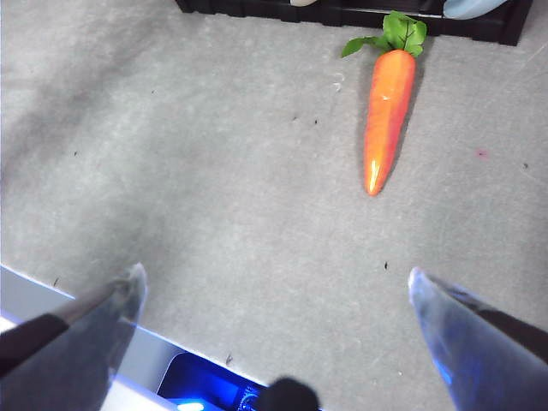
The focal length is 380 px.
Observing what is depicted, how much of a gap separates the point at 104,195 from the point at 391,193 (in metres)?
0.32

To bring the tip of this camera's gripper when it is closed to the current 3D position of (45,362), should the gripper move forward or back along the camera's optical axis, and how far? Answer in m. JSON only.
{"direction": "back", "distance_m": 0.052}

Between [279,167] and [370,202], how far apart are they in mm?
99

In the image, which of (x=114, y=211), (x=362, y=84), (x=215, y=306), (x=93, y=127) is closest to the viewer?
(x=215, y=306)

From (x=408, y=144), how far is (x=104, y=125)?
36.0cm

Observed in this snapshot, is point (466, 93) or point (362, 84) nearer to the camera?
point (466, 93)

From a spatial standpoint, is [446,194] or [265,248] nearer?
[446,194]

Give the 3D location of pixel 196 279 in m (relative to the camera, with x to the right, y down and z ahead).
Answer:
(-0.083, 0.074, 0.379)

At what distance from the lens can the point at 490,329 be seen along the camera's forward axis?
0.09 metres

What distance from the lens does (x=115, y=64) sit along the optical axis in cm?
51.1

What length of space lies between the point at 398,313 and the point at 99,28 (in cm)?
53.6

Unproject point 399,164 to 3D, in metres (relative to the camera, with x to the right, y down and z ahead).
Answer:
(0.112, -0.037, 0.365)

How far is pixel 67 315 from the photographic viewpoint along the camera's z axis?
94mm

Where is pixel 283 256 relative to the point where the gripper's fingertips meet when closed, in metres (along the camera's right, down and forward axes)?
(0.003, 0.024, 0.231)

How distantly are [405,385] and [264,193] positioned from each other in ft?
0.69

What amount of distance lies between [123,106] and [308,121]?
0.784ft

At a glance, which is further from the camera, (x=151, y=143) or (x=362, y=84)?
(x=151, y=143)

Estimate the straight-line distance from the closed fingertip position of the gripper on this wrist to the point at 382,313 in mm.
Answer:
220

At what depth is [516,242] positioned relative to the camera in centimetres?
31.7

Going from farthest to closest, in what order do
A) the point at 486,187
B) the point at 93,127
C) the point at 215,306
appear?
the point at 93,127
the point at 215,306
the point at 486,187

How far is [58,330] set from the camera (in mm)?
87

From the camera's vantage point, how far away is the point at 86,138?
480mm

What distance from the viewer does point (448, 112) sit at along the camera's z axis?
0.37 meters

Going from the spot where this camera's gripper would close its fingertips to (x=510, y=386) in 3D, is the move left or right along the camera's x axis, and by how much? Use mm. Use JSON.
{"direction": "right", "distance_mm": 52}

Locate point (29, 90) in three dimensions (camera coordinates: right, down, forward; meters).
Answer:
(-0.349, -0.159, 0.538)

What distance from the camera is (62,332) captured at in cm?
8.7

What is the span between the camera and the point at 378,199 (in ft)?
1.18
